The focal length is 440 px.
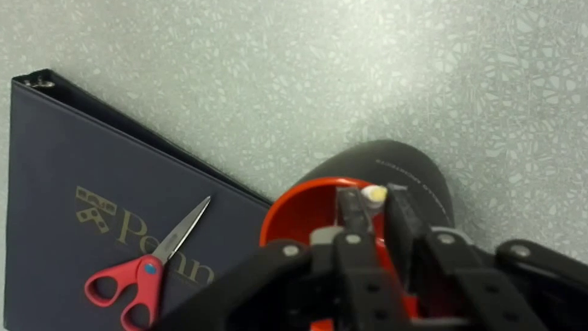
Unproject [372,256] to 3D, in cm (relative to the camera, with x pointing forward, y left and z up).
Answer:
(11.9, -2.1, -2.4)

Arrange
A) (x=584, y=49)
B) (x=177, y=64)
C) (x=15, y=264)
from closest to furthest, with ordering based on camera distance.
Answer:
(x=584, y=49) → (x=177, y=64) → (x=15, y=264)

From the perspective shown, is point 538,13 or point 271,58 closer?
point 538,13

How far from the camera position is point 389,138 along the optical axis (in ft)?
0.857

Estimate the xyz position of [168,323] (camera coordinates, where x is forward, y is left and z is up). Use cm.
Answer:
(9.3, 2.7, -3.3)

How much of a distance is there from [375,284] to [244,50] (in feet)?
0.692

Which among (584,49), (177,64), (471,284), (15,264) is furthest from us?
(15,264)

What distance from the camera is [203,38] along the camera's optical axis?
288mm

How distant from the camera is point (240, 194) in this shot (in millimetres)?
308

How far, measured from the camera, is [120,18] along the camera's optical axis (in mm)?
309

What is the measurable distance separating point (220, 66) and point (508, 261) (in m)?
0.222

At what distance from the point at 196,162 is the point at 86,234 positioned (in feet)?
0.430

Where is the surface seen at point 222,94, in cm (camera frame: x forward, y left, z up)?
(29.8, 4.8, 4.8)

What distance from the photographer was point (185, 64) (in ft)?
0.990

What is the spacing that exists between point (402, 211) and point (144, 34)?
236 millimetres

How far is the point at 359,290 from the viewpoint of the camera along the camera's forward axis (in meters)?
0.098

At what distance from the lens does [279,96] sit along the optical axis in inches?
11.06

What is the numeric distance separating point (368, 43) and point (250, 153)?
11.1cm

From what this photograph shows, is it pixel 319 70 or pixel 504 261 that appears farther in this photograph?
pixel 319 70

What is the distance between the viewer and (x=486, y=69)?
227 mm

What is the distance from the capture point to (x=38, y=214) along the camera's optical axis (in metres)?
0.382

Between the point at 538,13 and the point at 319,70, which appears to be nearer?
the point at 538,13

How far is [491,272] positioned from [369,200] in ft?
0.224
